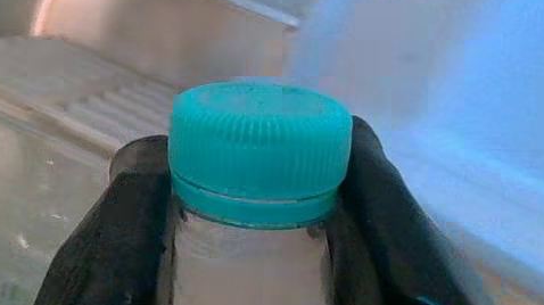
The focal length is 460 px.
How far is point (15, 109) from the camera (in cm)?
37.7
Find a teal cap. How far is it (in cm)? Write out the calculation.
Position in the image: (258, 150)
Edges: (169, 144), (346, 165)
Apparent size = √((346 − 169)² + (165 − 144)²) = 178 px
Real size ≈ 2.8 cm
Depth = focal length × real size / apparent size = 460 × 2.8 / 178 = 7.2 cm
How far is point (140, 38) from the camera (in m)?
0.596
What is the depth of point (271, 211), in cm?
6.8
